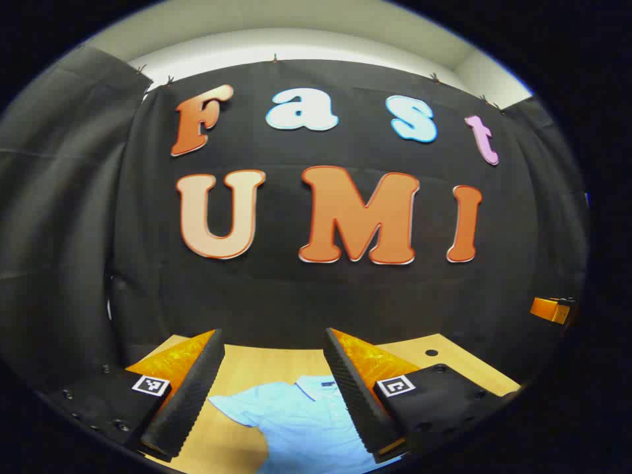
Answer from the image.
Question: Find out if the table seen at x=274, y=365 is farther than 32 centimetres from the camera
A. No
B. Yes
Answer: B.

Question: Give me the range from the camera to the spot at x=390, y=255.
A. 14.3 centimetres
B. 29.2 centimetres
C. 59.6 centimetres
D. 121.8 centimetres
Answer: C.

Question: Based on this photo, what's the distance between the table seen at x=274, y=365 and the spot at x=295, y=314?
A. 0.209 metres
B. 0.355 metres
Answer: A.

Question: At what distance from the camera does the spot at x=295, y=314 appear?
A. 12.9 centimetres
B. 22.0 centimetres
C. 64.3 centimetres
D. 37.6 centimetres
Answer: C.

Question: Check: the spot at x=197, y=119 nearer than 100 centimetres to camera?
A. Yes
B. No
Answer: A.

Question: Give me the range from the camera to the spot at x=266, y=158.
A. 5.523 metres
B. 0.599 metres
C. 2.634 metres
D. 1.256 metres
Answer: B.

